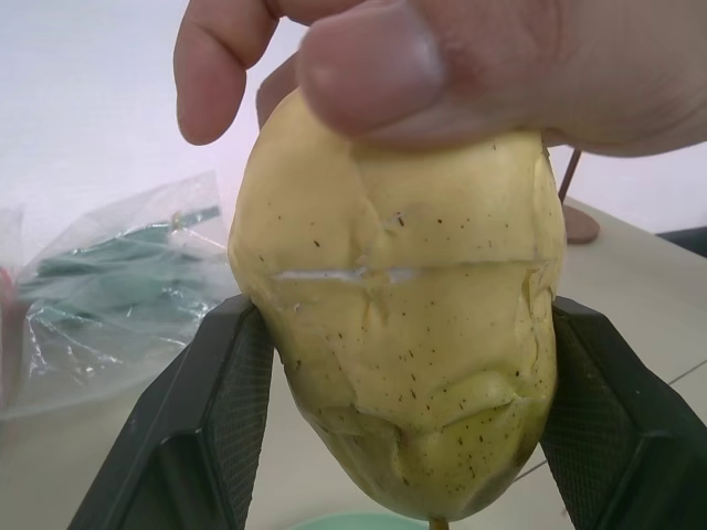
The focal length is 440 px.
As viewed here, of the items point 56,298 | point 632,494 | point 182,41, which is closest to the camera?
point 632,494

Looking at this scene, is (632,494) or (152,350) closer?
(632,494)

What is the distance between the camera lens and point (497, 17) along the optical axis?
0.073 meters

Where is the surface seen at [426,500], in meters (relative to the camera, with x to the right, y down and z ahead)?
(0.012, 0.040, 0.074)

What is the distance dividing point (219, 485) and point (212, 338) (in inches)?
0.90

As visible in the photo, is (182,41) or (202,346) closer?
(202,346)

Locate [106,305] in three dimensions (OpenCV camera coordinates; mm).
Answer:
(-216, 34, 376)

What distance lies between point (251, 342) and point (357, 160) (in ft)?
0.123

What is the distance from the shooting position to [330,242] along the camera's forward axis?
67 millimetres

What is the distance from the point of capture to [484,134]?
63 millimetres

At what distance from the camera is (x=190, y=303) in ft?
1.340

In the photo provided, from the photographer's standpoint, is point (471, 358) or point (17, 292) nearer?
point (471, 358)

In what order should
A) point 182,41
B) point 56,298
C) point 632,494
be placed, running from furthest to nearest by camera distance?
point 56,298, point 182,41, point 632,494

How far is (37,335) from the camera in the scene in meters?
0.351

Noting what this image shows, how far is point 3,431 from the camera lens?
314 mm

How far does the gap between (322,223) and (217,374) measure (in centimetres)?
2.8

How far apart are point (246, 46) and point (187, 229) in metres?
0.413

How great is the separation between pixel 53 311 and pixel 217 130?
13.05 inches

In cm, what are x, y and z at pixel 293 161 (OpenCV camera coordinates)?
(-1.0, -1.7, 6.9)

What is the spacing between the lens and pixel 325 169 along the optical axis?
67 mm

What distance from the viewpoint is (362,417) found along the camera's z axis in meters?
0.073

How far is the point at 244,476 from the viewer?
0.238 feet
